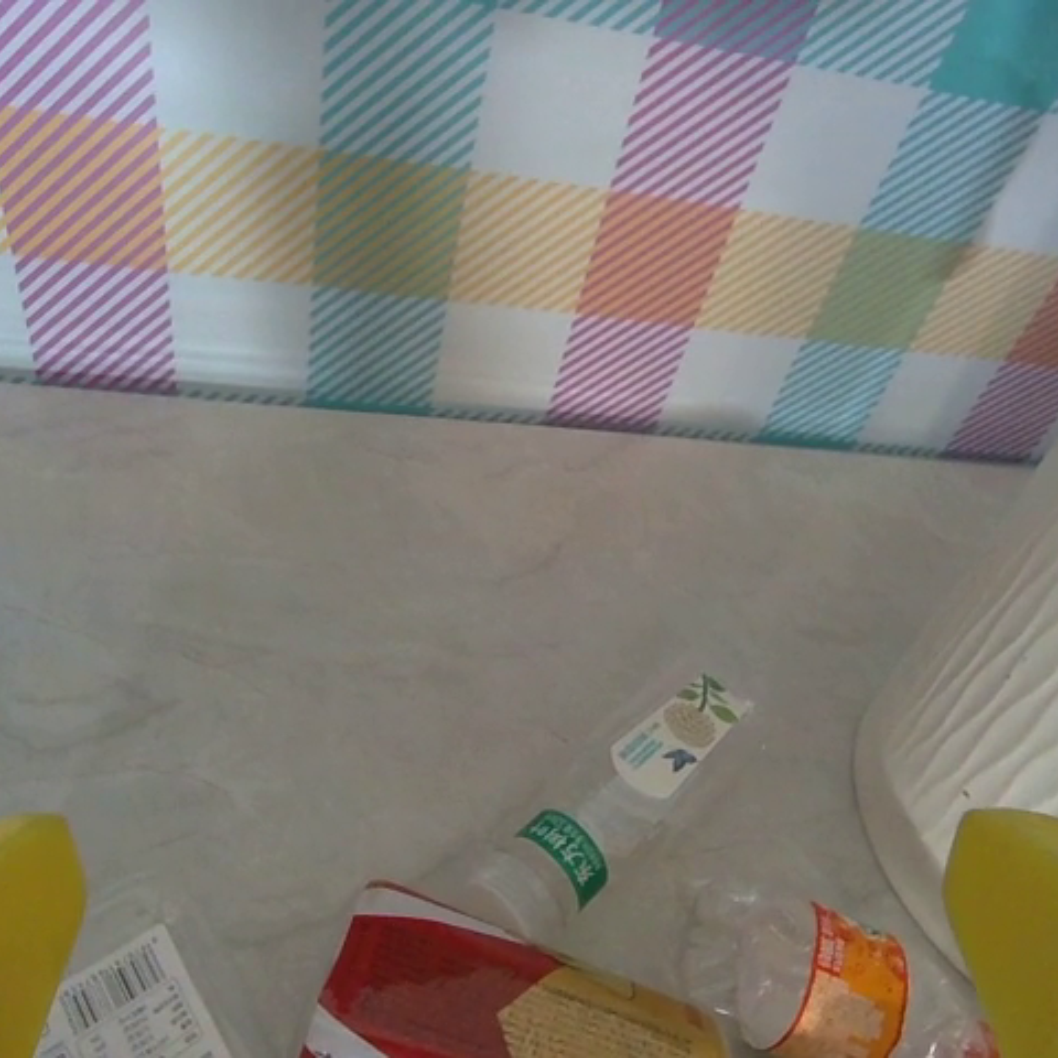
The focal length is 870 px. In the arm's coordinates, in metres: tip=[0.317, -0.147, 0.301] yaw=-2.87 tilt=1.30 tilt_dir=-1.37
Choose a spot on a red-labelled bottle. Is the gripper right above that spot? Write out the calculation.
Red-labelled bottle: pixel (845, 986)
Going straight down, the gripper lands: below the image
Offset right in the image ≈ 0.180 m
Offset up in the image ≈ 0.079 m
Image right, in the arm's axes = (cos(yaw), sin(yaw)) = (cos(-2.87), sin(-2.87)) = (-0.963, -0.268)
Image up, in the arm's axes = (-sin(yaw), cos(yaw)) = (0.268, -0.963)
Move = offset right * image right + offset up * image up = 0.180 * (-0.963, -0.268) + 0.079 * (0.268, -0.963) = (-0.152, -0.124) m
Goal = tip + move = (0.317, -0.147) + (-0.152, -0.124) = (0.165, -0.271) m
Distance to move = sqrt((-0.152)^2 + (-0.124)^2) = 0.196 m
Lined up (within 0.02 m)? 0.196 >= 0.02, so no
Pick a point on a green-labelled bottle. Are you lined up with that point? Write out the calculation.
Green-labelled bottle: pixel (611, 814)
Going straight down, the gripper lands: below the image
Offset right in the image ≈ 0.096 m
Offset up in the image ≈ 0.144 m
Image right, in the arm's axes = (cos(yaw), sin(yaw)) = (cos(-2.87), sin(-2.87)) = (-0.963, -0.268)
Image up, in the arm's axes = (-sin(yaw), cos(yaw)) = (0.268, -0.963)
Move = offset right * image right + offset up * image up = 0.096 * (-0.963, -0.268) + 0.144 * (0.268, -0.963) = (-0.054, -0.164) m
Goal = tip + move = (0.317, -0.147) + (-0.054, -0.164) = (0.263, -0.311) m
Distance to move = sqrt((-0.054)^2 + (-0.164)^2) = 0.173 m
Lined up (within 0.02 m)? 0.173 >= 0.02, so no
